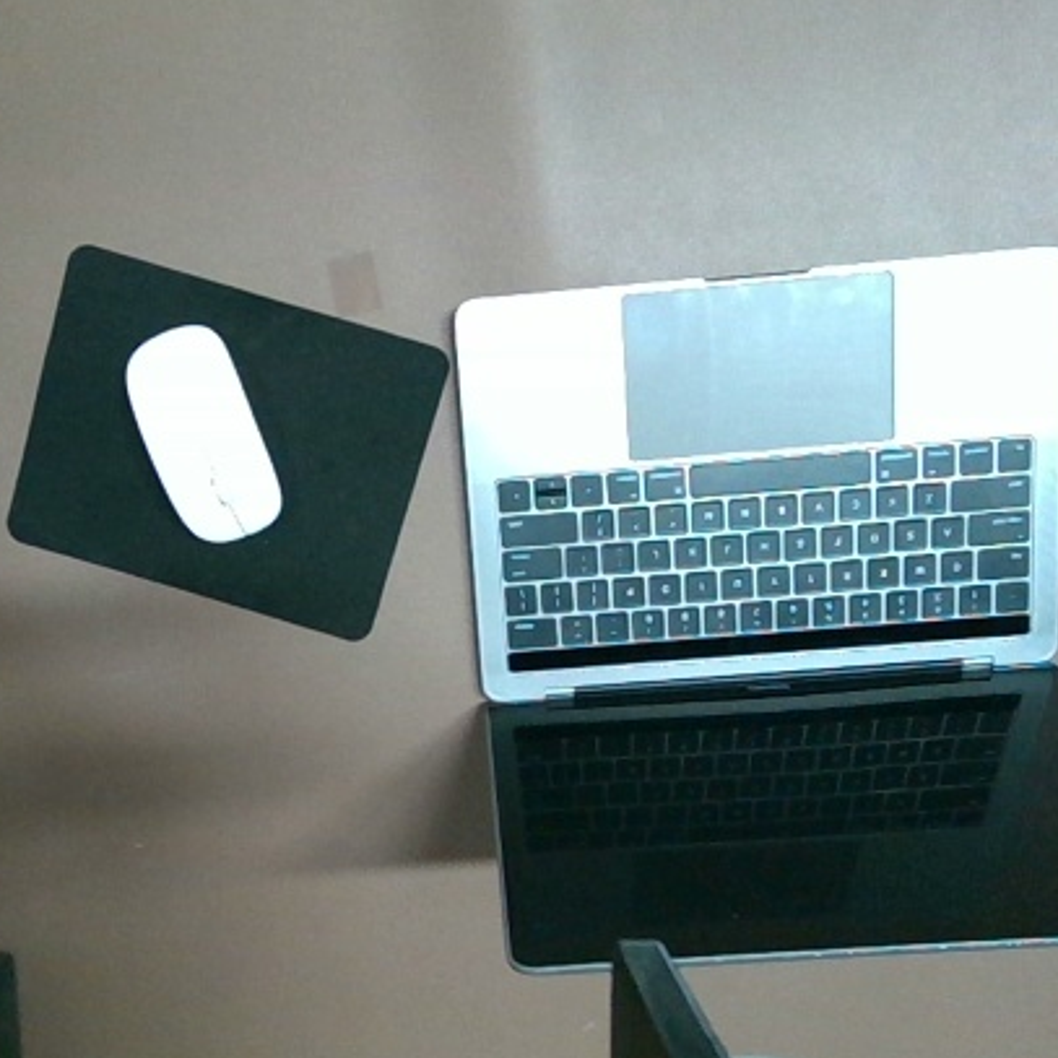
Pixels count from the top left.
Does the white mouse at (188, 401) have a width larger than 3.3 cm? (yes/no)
Yes
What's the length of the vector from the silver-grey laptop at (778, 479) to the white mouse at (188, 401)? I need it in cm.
roughly 30.3 cm
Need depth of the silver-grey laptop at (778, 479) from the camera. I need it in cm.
It's about 51.4 cm away.
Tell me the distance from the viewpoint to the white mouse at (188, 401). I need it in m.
It's roughly 0.510 m from the lens.
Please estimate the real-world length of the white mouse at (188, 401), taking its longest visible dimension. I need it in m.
Somewhere around 0.110 m.
